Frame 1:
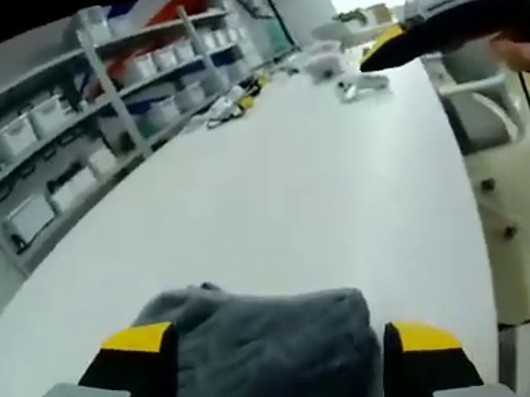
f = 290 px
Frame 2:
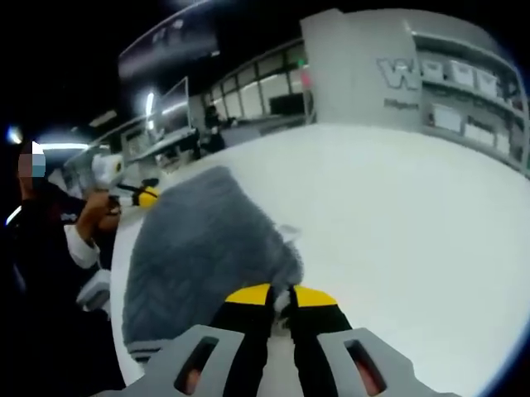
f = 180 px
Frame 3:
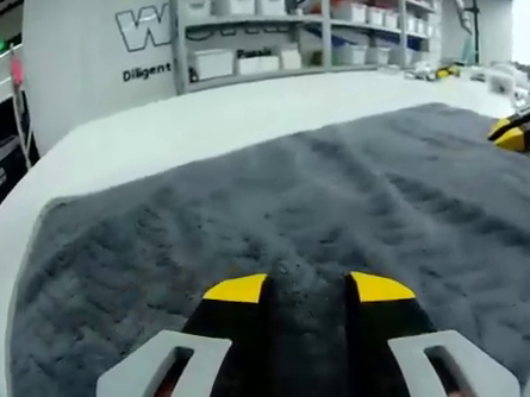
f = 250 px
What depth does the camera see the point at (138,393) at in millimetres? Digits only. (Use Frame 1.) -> 64
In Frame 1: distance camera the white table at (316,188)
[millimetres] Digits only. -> 373
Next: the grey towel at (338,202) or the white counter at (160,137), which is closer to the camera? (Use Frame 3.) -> grey towel
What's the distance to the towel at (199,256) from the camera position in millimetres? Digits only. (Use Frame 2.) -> 146
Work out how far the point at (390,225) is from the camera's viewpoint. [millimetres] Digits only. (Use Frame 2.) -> 176
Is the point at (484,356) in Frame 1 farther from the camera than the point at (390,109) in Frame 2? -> no
